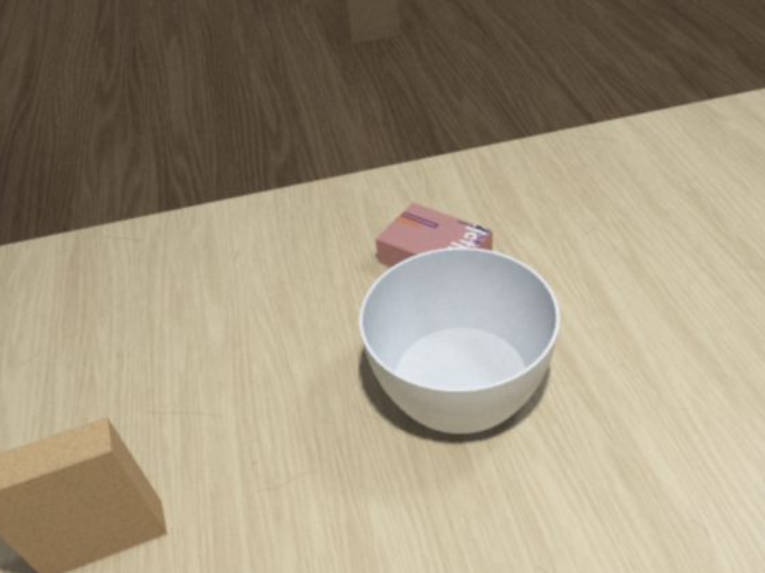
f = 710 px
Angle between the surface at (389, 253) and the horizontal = 90 deg
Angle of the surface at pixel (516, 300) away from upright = 13 deg
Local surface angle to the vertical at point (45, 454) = 90 deg
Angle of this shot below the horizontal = 43 deg
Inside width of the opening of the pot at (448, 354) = 0.097 metres
